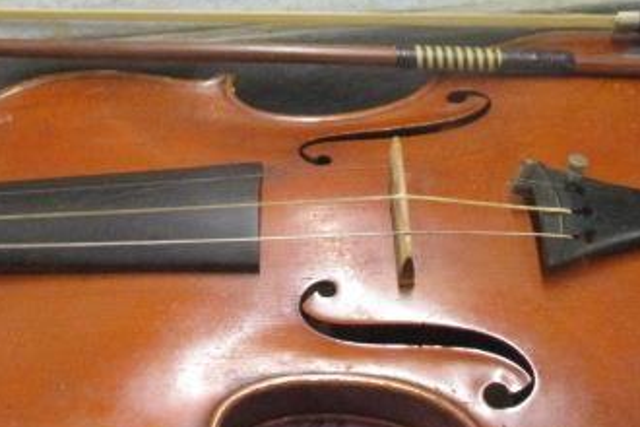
The violin body sits 43.2 centimetres from the camera.
The range from the camera to the violin f-hole at column 425, row 340 is 42.5 centimetres.
The camera sees the violin bridge at a depth of 44.1 centimetres.
From where the picture was taken, point column 66, row 98 is about 50.0 centimetres away.
Point column 61, row 22 is at a depth of 52.3 centimetres.
The camera is separated from point column 499, row 272 by 43.4 centimetres.
